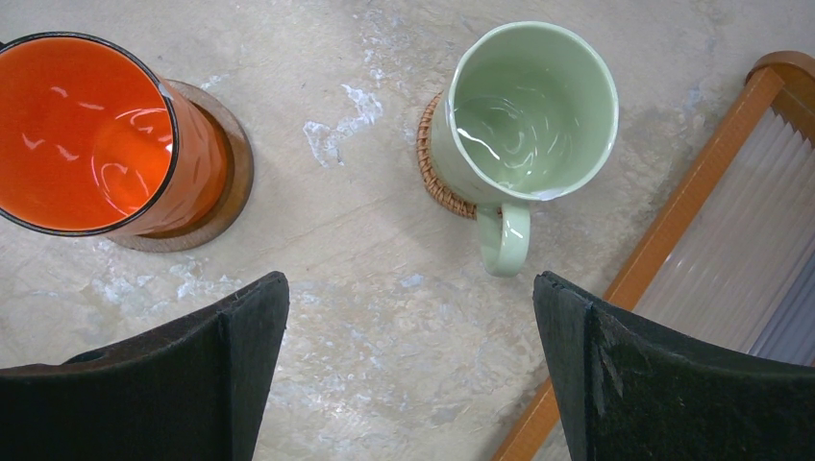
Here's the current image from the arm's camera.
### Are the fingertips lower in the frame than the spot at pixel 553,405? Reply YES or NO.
NO.

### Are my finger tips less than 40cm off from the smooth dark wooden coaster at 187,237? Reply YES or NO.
YES

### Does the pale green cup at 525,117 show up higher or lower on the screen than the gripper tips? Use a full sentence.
In the image, the pale green cup at 525,117 appears higher than the gripper tips.

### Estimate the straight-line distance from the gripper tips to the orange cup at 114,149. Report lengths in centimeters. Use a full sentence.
From the end effector fingertips to the orange cup at 114,149 it is 21.7cm.

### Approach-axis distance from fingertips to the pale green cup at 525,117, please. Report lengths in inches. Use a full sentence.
Along where the gripper points, the separation between its tips and the pale green cup at 525,117 is 6.1in.

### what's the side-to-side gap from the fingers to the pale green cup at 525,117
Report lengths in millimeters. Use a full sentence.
The arm's lateral step to align the jaws with the pale green cup at 525,117 is 75mm right.

